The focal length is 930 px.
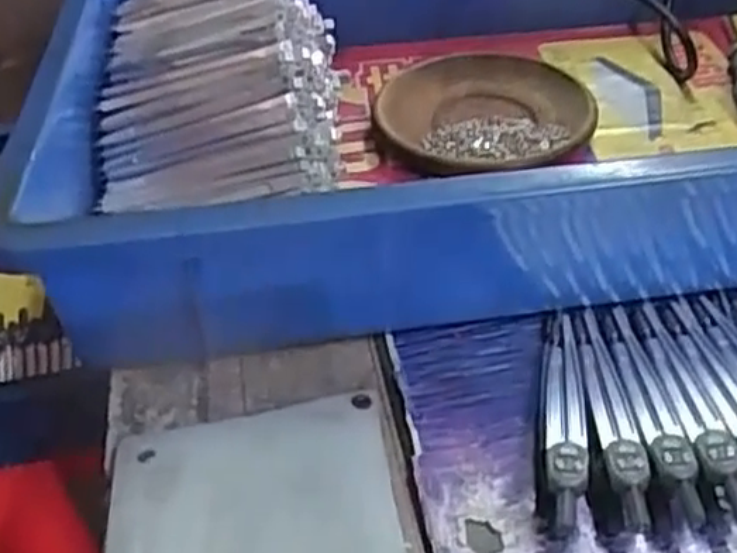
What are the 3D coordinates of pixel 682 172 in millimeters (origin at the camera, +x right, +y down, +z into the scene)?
(116, -38, 333)

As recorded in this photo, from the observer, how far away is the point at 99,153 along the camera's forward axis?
1.394 ft

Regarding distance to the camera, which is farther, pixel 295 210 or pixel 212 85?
pixel 212 85

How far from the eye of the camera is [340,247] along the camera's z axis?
33.7cm

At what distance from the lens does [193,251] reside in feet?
1.070

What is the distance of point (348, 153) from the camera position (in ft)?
1.604

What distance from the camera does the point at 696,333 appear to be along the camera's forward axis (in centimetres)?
35.8

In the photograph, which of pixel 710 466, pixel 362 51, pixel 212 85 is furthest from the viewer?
pixel 362 51

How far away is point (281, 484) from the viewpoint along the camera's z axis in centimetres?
32.0

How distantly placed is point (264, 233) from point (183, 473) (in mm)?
86

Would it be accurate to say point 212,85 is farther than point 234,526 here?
Yes

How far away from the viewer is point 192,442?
33.9cm

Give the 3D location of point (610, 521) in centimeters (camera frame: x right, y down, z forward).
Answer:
(8.0, 8.1, 30.4)

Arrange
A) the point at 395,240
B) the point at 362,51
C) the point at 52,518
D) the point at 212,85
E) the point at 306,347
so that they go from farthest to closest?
the point at 52,518 → the point at 362,51 → the point at 212,85 → the point at 306,347 → the point at 395,240

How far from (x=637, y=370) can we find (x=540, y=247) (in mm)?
59

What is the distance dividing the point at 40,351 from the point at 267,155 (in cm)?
28.4

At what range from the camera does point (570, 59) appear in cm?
54.3

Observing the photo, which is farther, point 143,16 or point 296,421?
point 143,16

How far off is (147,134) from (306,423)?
15.8 cm

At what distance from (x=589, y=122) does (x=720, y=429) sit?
203 mm

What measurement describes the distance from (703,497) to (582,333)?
86mm

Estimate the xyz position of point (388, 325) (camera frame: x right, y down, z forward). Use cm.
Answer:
(0.8, 2.0, 37.7)

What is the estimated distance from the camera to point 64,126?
43.4cm
